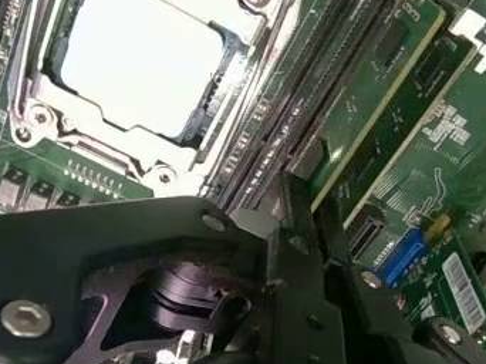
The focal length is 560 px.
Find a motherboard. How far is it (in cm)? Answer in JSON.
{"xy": [483, 76], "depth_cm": 17.8}
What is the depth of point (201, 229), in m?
0.113
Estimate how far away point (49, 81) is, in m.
0.181
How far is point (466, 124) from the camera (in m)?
0.187
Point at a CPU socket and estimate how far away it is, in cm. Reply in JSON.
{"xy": [155, 36], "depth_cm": 17.1}
